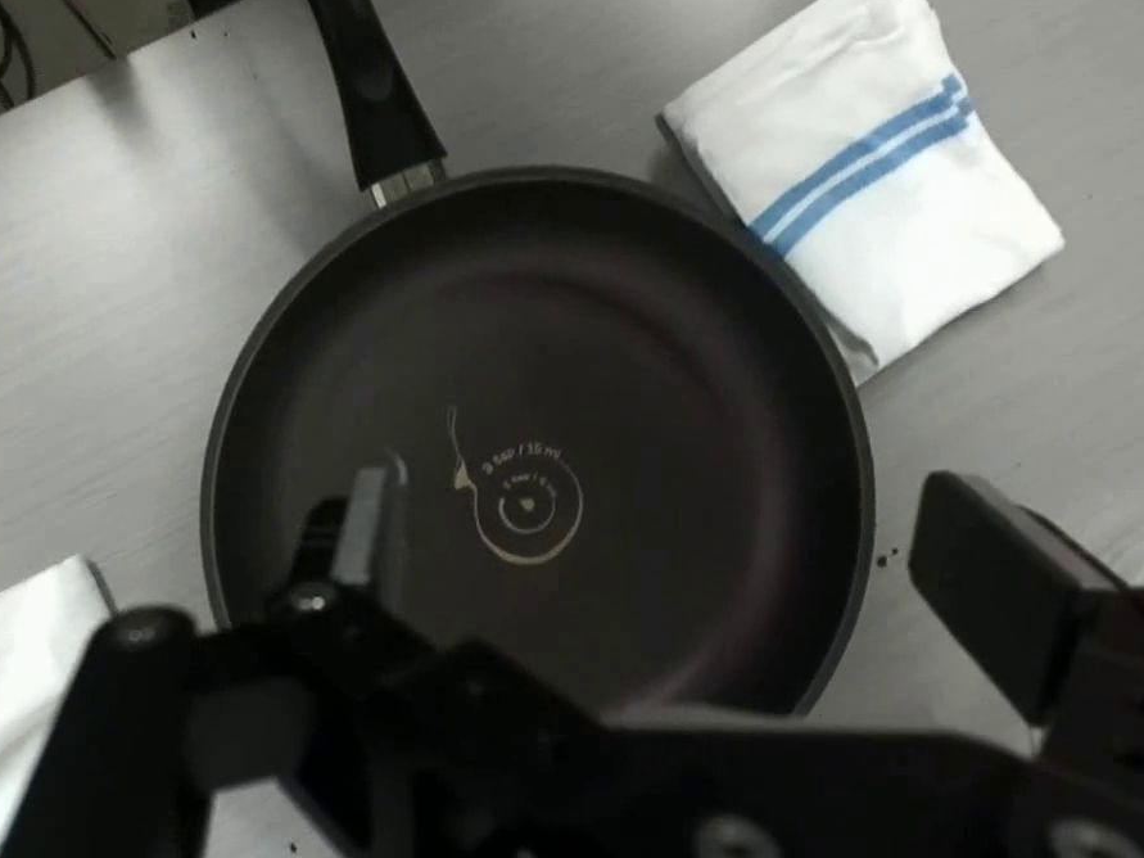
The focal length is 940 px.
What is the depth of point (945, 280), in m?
0.479
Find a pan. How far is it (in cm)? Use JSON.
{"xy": [547, 346], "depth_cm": 47.8}
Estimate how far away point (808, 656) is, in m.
0.451
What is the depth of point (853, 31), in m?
0.476
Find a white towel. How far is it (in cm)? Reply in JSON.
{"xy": [827, 134], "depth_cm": 47.8}
